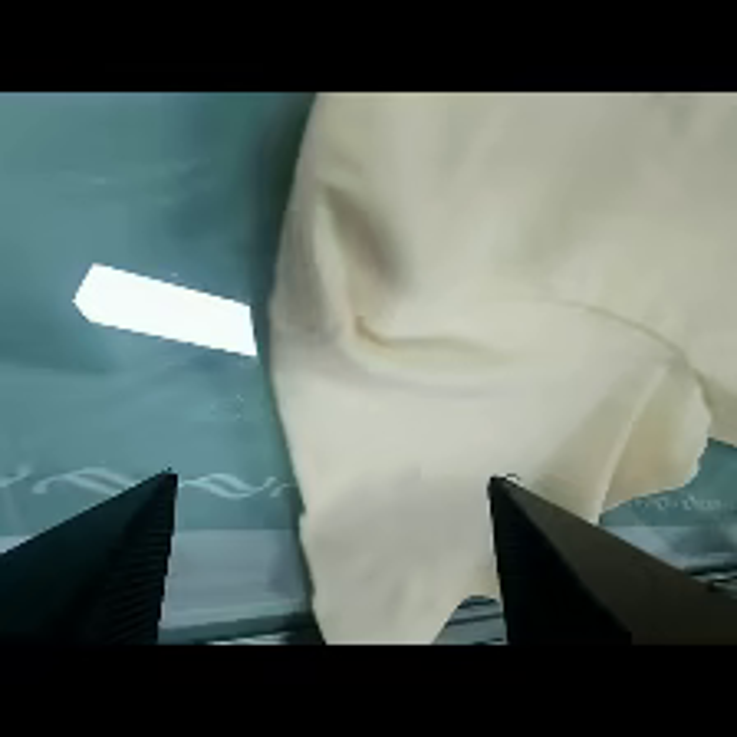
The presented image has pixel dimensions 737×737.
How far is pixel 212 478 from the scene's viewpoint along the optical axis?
0.231 meters

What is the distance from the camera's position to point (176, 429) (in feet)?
0.689

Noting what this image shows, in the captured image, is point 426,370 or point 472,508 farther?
point 472,508

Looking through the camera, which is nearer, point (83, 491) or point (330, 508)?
point (83, 491)

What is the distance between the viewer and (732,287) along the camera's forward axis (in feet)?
0.949

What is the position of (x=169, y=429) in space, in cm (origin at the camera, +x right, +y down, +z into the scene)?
(-4.6, 1.3, 20.9)

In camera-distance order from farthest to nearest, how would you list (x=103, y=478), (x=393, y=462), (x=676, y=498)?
(x=676, y=498) → (x=393, y=462) → (x=103, y=478)

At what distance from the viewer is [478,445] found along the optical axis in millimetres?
285

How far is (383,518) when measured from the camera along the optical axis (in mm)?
289

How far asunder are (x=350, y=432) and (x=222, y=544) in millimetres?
57

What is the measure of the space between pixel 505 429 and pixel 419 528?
0.175 feet

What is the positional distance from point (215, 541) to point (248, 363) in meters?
0.075

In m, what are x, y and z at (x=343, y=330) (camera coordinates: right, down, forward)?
(0.000, -0.013, 0.206)

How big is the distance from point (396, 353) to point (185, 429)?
0.062 m

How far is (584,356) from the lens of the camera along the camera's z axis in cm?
27.6

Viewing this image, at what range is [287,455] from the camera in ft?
0.794

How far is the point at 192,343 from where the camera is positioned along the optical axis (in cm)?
19.3

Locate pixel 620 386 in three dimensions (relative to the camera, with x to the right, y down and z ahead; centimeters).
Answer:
(10.6, 0.2, 30.2)

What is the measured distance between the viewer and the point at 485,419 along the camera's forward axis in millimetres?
275

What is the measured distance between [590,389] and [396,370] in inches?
4.00

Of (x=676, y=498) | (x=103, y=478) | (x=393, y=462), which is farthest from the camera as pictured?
(x=676, y=498)

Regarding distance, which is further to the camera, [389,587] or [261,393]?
[389,587]

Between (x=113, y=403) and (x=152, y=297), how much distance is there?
0.104ft
